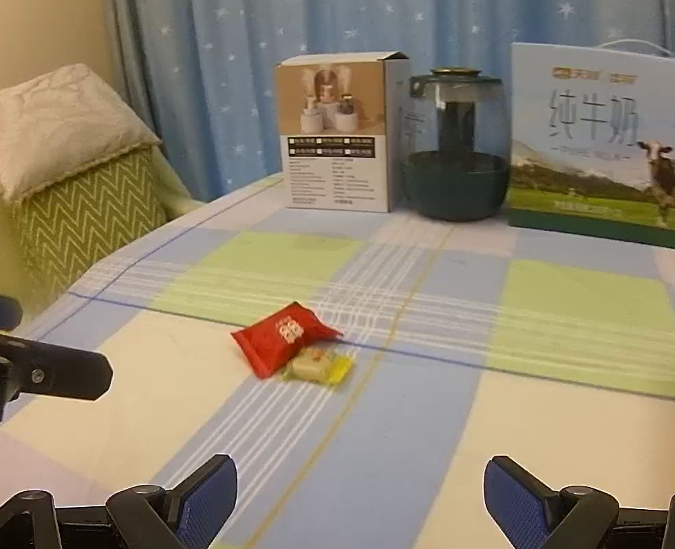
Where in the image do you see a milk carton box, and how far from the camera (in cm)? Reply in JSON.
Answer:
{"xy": [631, 147], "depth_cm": 45.4}

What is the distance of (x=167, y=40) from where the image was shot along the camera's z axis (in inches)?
51.07

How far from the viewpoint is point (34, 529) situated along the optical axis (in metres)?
0.067

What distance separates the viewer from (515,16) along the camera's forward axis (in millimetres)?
724

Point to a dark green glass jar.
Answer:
[455,147]

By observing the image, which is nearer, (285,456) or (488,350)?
(285,456)

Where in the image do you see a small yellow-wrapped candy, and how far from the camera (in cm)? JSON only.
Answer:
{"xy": [320, 366], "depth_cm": 32.4}

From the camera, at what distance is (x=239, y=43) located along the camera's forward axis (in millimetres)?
1172

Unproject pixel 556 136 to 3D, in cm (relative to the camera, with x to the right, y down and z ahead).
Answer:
(22.1, -14.7, 48.6)

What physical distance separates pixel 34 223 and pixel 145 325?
2.822 ft

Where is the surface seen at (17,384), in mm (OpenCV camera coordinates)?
(-103, 32, 140)

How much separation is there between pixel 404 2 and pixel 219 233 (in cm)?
55.7

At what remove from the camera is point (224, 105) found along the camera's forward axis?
1.264 m

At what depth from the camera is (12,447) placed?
0.286m

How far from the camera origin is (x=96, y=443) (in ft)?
0.943

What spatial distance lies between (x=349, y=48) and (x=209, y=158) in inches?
24.37

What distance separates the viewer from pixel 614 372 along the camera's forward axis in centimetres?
30.2

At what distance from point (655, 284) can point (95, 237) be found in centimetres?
113.3

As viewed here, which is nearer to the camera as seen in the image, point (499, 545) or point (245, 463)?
point (499, 545)

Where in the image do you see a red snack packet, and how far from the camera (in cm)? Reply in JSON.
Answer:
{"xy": [285, 338], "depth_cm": 34.4}

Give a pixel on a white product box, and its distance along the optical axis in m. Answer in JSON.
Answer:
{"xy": [337, 137], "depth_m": 0.588}

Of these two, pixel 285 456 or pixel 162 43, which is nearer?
pixel 285 456
